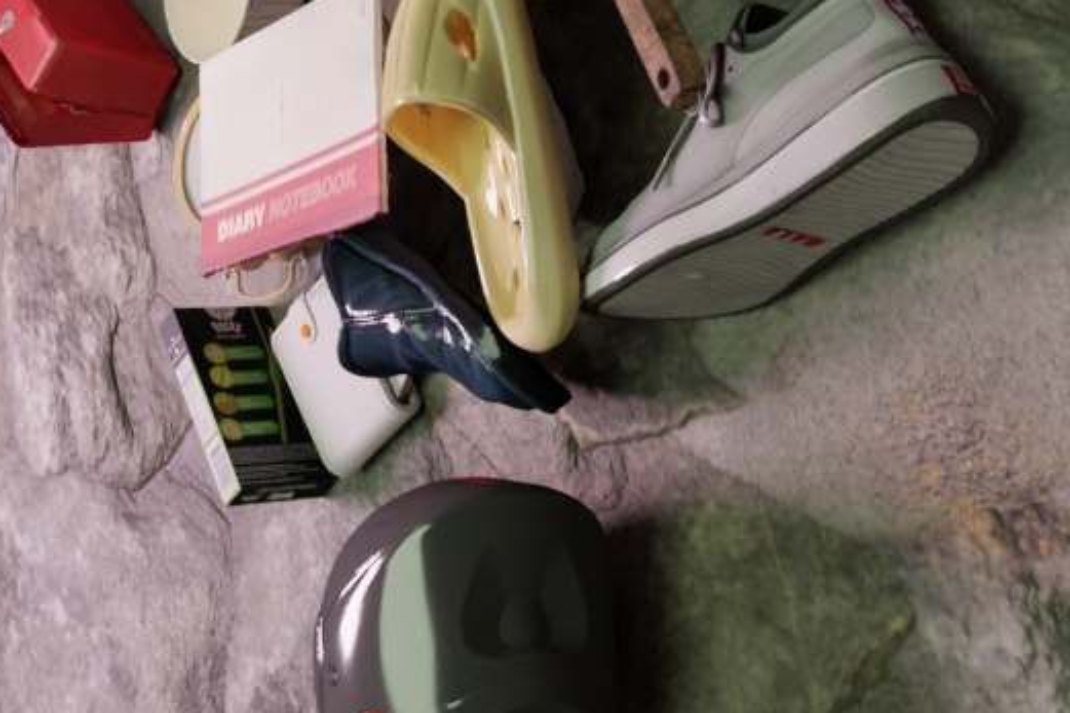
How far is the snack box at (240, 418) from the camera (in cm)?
132.1
